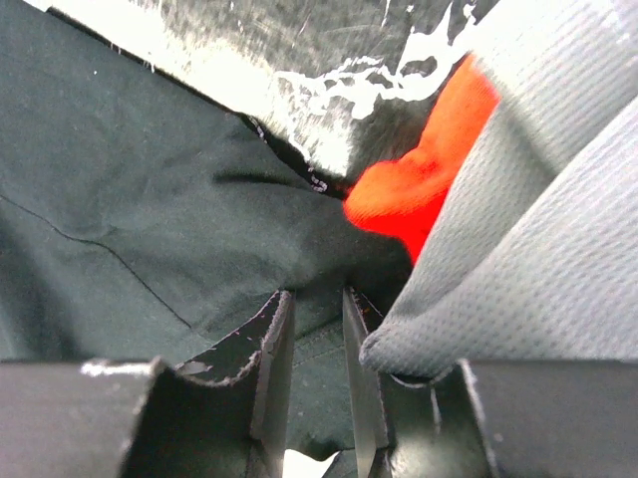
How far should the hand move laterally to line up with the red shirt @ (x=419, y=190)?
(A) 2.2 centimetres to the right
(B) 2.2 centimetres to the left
A
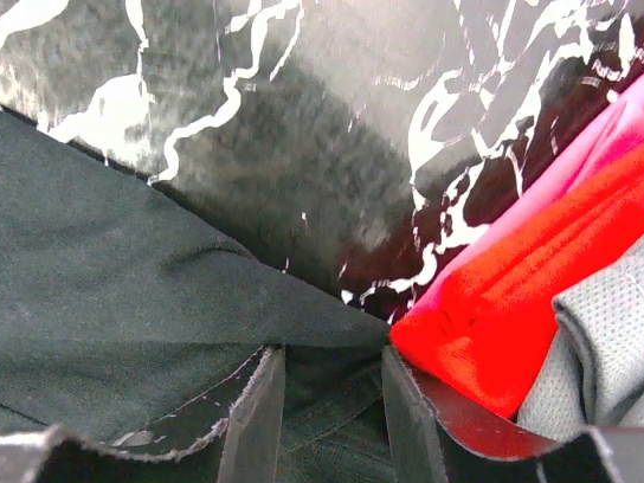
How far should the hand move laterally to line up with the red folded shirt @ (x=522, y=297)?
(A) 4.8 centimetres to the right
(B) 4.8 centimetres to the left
A
